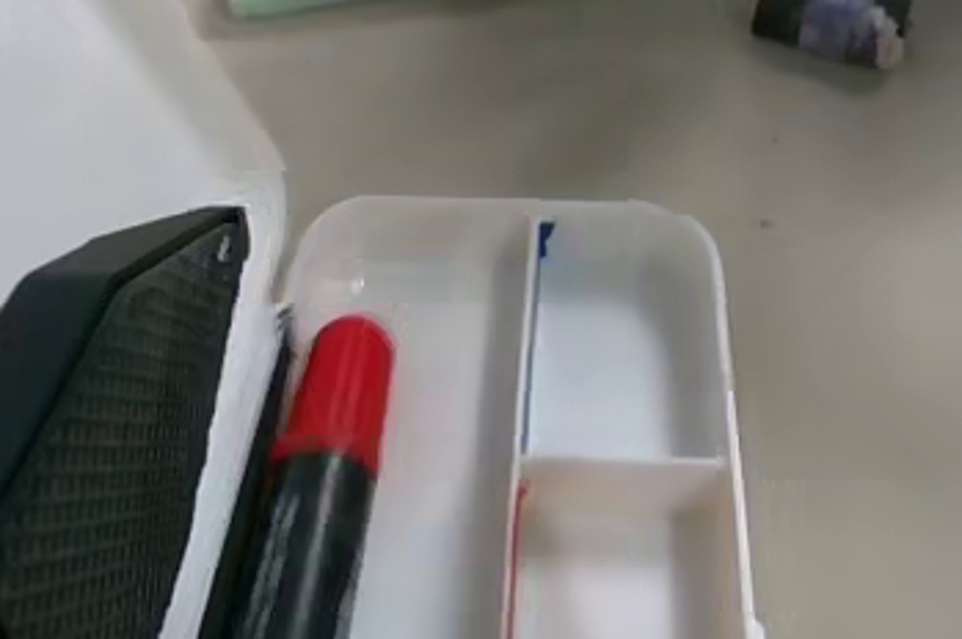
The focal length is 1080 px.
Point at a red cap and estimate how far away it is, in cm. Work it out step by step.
Location: (340, 397)
Endpoints: (302, 385), (386, 397)
Apparent size = sqrt((386 - 302)**2 + (397 - 385)**2) = 85 px
Real size ~ 1.5 cm
Depth = focal length * real size / apparent size = 1080 * 1.5 / 85 = 19.1 cm
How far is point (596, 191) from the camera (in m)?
0.25
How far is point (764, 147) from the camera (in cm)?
25.6
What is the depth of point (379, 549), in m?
0.18
